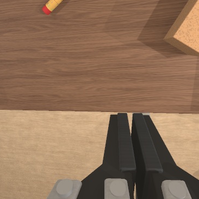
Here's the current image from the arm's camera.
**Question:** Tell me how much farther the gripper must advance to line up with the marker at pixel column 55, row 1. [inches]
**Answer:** 11

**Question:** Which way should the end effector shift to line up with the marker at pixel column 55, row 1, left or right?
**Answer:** left

